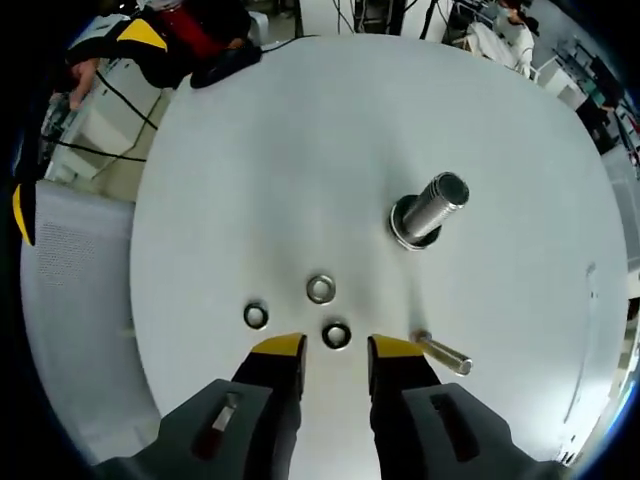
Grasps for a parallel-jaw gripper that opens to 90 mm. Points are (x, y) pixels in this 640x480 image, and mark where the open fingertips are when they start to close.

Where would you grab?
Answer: [[401, 186], [449, 241]]

